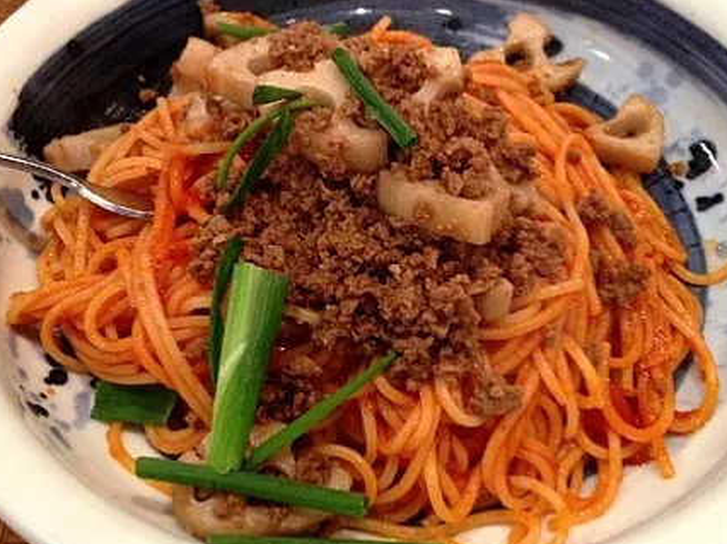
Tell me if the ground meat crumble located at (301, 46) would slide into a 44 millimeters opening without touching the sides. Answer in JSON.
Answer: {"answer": true}
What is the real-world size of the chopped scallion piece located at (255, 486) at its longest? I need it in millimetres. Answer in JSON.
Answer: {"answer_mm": 59}
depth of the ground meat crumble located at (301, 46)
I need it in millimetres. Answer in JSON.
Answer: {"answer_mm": 422}
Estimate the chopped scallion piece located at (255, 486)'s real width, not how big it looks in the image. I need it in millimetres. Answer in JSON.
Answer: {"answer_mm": 6}
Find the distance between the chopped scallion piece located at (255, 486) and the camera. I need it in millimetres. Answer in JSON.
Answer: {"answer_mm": 365}
